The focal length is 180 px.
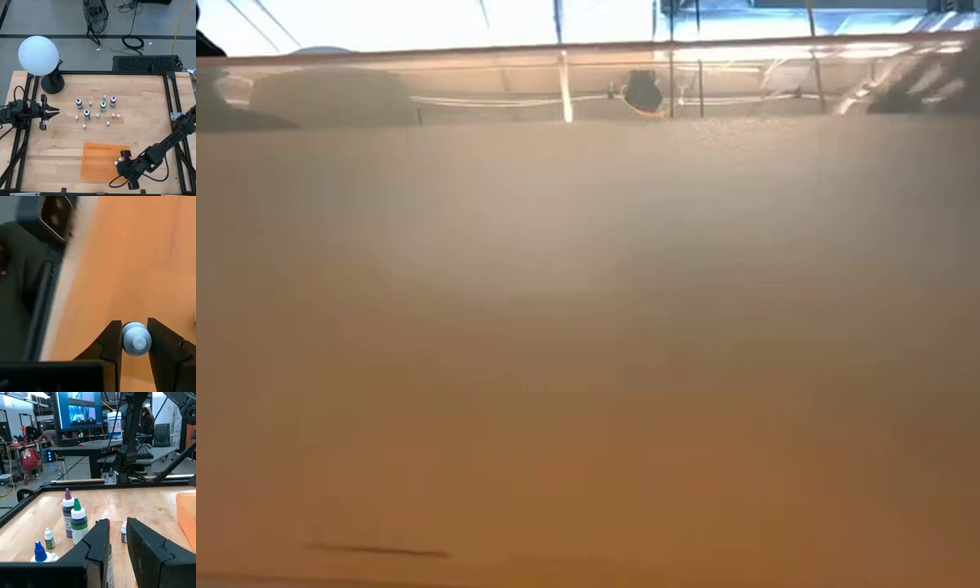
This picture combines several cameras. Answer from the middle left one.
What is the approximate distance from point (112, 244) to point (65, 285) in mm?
63

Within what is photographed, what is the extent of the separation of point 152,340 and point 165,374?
1.8cm

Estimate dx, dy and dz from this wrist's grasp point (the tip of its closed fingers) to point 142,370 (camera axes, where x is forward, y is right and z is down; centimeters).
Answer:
(3.2, 1.4, 4.3)

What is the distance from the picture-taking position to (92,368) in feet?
0.115

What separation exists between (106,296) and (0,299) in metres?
0.335

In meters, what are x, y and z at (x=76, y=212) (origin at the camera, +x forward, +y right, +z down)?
(0.201, -0.023, -0.092)

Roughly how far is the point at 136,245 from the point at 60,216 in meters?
0.078

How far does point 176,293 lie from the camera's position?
0.147m

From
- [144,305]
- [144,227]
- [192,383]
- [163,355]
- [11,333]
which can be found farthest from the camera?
[11,333]

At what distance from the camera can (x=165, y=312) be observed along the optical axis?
145 mm

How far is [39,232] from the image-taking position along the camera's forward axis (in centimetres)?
16.3

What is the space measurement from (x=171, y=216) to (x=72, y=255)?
0.353ft

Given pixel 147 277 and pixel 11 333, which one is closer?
pixel 147 277

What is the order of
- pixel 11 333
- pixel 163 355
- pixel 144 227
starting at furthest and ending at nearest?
pixel 11 333 > pixel 144 227 > pixel 163 355

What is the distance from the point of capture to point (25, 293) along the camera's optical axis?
42.0 centimetres

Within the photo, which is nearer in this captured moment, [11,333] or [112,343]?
[112,343]

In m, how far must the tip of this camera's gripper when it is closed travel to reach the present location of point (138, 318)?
0.045

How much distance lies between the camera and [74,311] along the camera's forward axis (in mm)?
169

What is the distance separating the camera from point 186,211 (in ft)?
0.539

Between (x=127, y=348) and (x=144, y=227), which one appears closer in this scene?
(x=127, y=348)

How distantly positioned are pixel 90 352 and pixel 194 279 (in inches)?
4.89

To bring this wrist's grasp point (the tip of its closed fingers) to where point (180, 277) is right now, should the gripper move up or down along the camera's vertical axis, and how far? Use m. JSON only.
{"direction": "up", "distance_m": 0.033}

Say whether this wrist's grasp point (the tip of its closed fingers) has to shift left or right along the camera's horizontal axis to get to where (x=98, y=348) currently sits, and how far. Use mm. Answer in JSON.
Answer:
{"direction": "left", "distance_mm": 22}

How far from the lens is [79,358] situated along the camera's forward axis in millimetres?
61

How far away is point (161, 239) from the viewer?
16.4cm

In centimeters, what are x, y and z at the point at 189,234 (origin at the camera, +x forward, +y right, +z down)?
(15.7, 8.6, -5.6)

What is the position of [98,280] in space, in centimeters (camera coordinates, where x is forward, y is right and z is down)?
(17.0, 0.1, -1.3)
